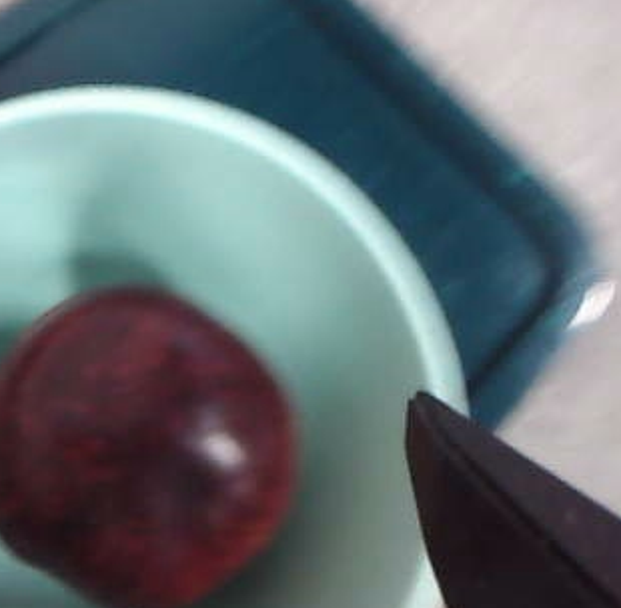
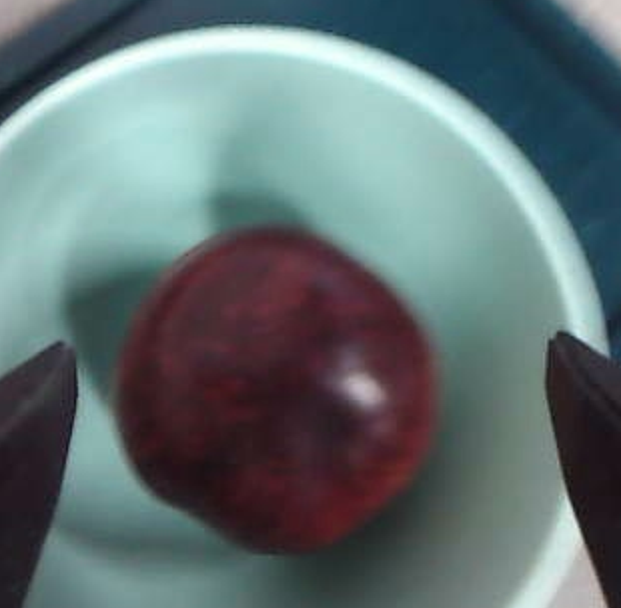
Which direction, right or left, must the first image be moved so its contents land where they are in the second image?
Right
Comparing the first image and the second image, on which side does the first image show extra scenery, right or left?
Right
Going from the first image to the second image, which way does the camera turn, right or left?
Left
